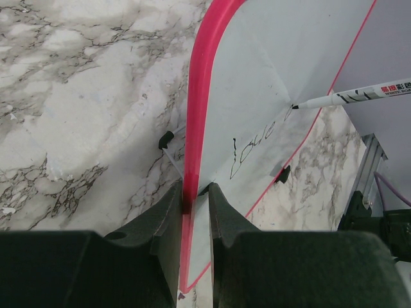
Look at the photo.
Prompt: Please report how much more distance separates the camera from the point at [0, 194] than from the marker near [350, 97]. A rough figure will do.
Response: 3 cm

Prompt: Tell me: the point at [351, 212] or the point at [151, 210], which is nearer the camera?
Response: the point at [151, 210]

Prompt: Say which is nearer to the lens: the point at [226, 24] or the point at [176, 176].
Response: the point at [226, 24]

Prompt: What's the depth to the point at [103, 52]? A rough figure will do.
Response: 30 cm

Prompt: Report the depth value at the point at [136, 31]. A rough figure will do.
Response: 33 cm

Prompt: The point at [103, 52] and the marker near [350, 97]: distance? A rough figure will do.
Response: 27 cm

Prompt: Please give distance of the point at [136, 31] from the point at [0, 194]. A rough figure will do.
Response: 24 cm

